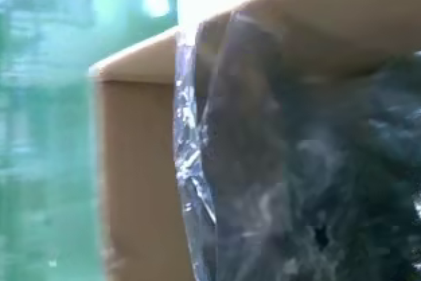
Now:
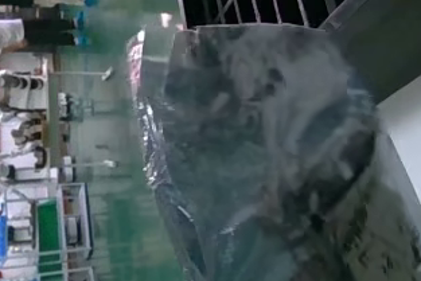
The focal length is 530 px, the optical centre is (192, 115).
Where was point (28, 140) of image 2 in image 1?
out of view
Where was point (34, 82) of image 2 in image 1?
out of view
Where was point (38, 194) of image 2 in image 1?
out of view
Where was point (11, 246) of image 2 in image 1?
out of view
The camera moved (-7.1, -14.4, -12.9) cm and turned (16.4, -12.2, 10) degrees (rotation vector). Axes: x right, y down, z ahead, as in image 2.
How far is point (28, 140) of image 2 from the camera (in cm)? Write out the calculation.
Match in image 1: out of view, so can't triangulate
Estimated depth ≈ 509.4 cm
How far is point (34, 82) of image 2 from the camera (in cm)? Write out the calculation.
Match in image 1: out of view, so can't triangulate
Estimated depth ≈ 484.0 cm
